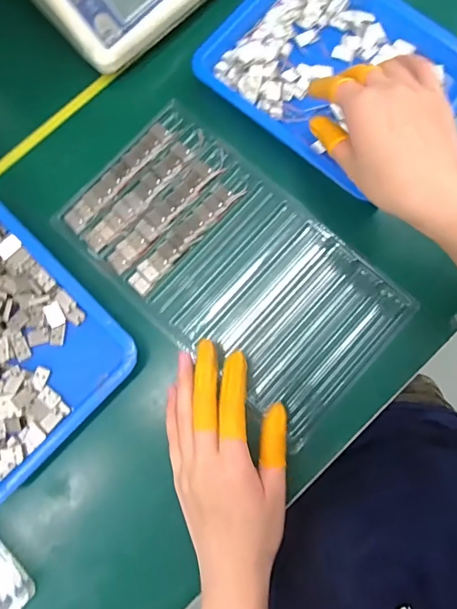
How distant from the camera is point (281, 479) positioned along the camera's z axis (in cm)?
31.3

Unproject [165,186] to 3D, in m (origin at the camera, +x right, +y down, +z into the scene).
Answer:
(-0.057, -0.107, 0.387)

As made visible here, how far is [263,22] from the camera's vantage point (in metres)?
0.398

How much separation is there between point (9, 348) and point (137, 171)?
19.0cm

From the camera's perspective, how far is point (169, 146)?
1.284ft

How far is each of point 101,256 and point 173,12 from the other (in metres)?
0.241

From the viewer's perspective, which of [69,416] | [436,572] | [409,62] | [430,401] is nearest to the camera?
[436,572]

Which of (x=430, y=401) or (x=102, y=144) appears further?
(x=430, y=401)

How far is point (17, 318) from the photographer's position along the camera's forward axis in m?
0.378

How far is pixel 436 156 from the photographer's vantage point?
0.834 ft

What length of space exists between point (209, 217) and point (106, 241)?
9.4 cm

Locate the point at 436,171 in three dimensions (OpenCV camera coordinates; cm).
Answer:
(12.5, -8.0, 25.2)

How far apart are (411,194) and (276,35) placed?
9.42 inches

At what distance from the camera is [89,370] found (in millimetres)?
370

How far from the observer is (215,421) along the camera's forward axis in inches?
12.22

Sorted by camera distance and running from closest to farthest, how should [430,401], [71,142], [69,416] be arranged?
[69,416] → [71,142] → [430,401]

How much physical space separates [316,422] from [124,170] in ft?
0.914

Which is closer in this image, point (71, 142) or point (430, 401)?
point (71, 142)

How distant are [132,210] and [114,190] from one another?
0.026m

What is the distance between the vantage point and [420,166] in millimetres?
254

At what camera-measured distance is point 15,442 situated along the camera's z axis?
36.6cm

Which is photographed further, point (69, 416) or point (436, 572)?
point (69, 416)

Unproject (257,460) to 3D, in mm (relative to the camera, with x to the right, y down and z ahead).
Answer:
(21, 111, 313)
